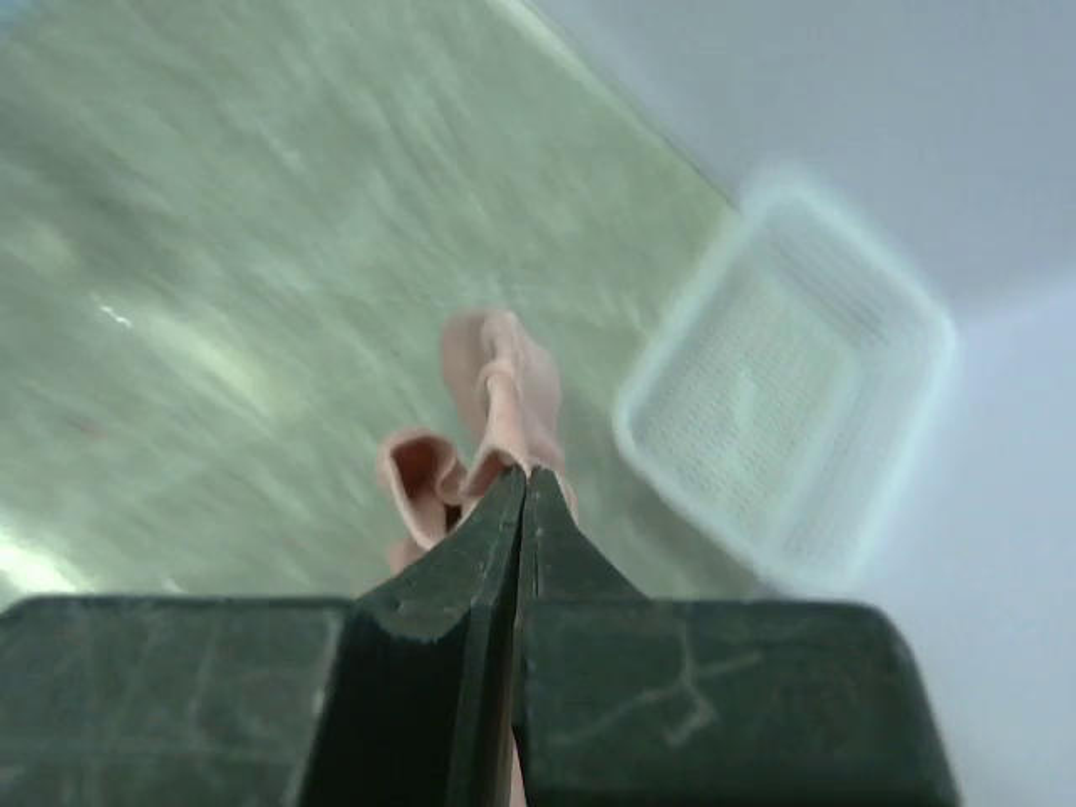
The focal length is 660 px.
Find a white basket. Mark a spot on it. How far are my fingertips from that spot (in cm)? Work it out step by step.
Where the fingertips would meet: at (527, 482), depth: about 14.9 cm
White basket: at (791, 372), depth: about 71.1 cm
Ahead = object depth - fingertip depth = 71.1 - 14.9 = 56.2 cm
Right of the fingertips: about 26.4 cm
Down from the fingertips: about -4.8 cm
Total distance = sqrt(ahead^2 + right^2 + down^2) = sqrt(56.2^2 + 26.4^2 + (-4.8)^2) = 62.3 cm
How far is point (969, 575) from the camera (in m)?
0.482
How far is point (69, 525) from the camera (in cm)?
47.8
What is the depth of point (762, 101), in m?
0.643
